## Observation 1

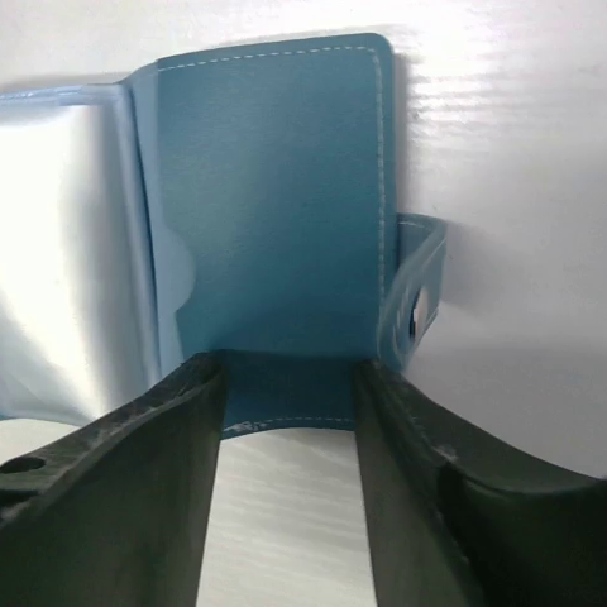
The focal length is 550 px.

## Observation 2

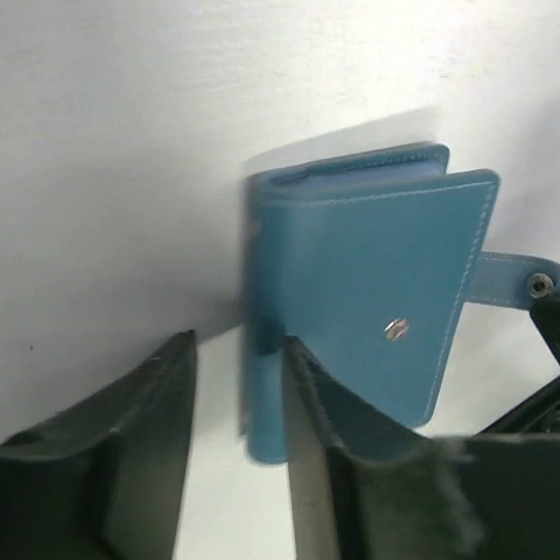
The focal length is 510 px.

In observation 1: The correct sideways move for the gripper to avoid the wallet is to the right.
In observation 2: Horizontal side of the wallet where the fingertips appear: left
